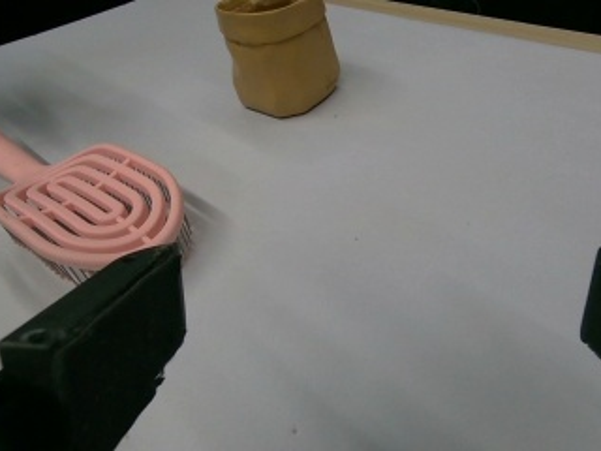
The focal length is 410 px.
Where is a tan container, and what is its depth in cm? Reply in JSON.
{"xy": [278, 42], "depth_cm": 26.9}
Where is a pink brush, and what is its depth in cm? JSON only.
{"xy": [89, 209], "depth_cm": 20.2}
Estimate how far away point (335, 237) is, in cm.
22.2
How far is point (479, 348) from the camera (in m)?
0.170
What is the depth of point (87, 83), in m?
0.391
